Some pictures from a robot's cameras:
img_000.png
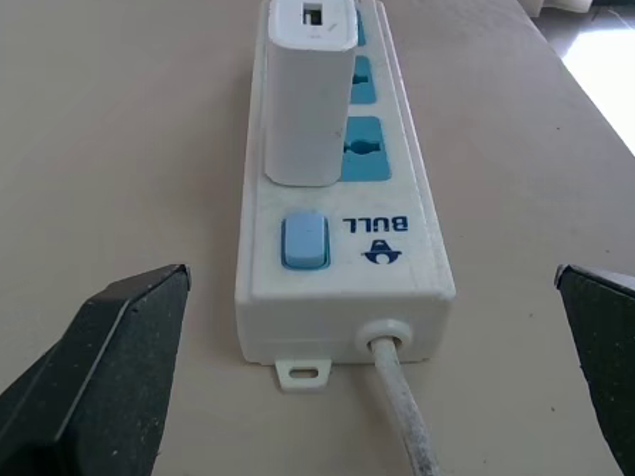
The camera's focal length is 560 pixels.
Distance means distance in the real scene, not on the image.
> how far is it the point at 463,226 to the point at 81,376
168 millimeters
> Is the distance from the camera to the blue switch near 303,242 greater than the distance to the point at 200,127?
No
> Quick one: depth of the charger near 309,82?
144 millimeters
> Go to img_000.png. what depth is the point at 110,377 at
69 millimeters
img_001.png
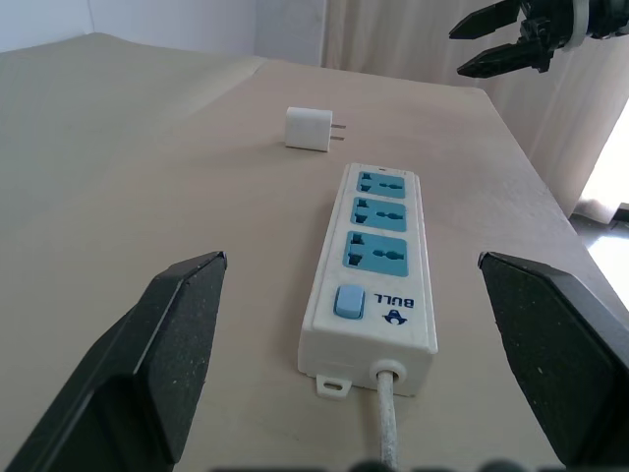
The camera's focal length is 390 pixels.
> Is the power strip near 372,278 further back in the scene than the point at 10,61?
No
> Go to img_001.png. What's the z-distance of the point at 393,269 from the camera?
195 millimeters
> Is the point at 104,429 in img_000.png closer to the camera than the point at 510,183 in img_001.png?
Yes
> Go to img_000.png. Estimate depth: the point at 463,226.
210 millimeters
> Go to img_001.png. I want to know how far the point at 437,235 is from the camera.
292 millimeters
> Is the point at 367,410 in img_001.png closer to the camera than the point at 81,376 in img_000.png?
No
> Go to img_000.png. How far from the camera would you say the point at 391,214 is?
163 millimeters
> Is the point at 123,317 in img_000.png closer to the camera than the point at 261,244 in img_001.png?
Yes
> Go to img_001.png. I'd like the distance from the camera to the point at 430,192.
350 millimeters
